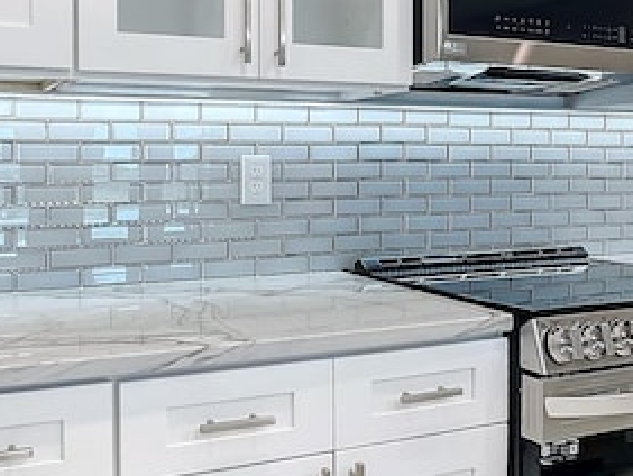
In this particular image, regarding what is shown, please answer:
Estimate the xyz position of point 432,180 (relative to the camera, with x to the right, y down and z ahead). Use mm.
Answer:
(330, -172, 2487)

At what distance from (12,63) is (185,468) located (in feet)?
2.73

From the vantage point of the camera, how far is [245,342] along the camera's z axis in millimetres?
1498

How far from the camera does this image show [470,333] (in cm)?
176

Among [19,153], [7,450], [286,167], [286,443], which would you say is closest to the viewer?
[7,450]

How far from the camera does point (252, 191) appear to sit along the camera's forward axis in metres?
2.20

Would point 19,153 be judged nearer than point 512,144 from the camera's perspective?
Yes

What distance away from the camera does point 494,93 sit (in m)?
2.46

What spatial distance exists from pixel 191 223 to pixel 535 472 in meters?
0.98

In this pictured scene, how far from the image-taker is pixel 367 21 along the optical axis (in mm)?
1975

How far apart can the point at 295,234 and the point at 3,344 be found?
40.0 inches

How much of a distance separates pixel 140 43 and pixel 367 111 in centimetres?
85

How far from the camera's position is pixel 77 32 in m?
1.62

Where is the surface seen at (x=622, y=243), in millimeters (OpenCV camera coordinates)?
(1001, 10, 2912)

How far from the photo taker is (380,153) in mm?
2396

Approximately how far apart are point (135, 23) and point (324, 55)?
1.45 feet

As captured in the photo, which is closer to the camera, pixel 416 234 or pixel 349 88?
pixel 349 88

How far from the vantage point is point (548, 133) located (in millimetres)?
2702

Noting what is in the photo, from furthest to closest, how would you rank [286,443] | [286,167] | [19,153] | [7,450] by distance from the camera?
[286,167] → [19,153] → [286,443] → [7,450]

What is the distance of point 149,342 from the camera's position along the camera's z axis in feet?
4.81

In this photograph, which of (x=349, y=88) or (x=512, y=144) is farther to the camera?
(x=512, y=144)

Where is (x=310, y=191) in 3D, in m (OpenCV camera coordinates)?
(-0.02, -0.13, 2.30)

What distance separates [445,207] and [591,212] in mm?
595
